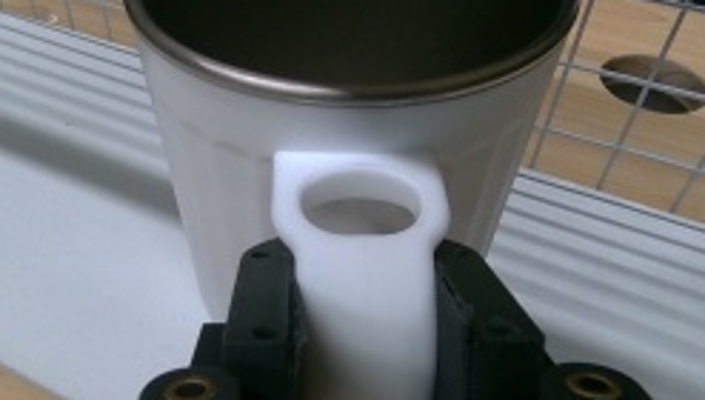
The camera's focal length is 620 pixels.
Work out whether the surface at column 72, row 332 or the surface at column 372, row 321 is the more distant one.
That would be the surface at column 72, row 332.
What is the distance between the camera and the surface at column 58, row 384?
I'd estimate 16.6 cm.
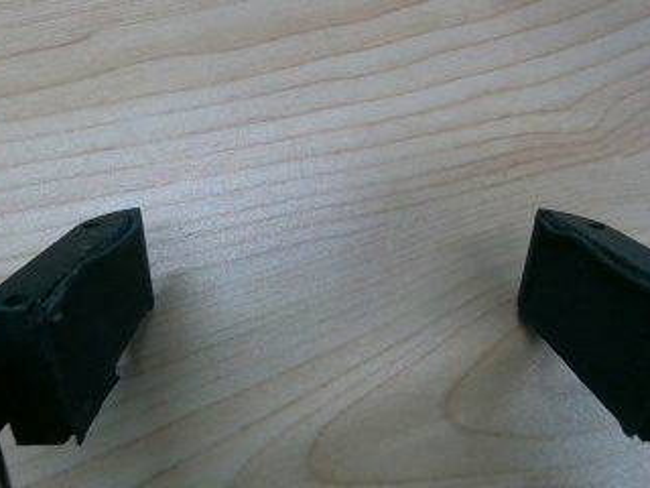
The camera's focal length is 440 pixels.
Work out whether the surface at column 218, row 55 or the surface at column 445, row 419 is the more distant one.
That would be the surface at column 218, row 55.
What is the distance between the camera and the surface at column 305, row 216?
I'd estimate 13.9 cm.
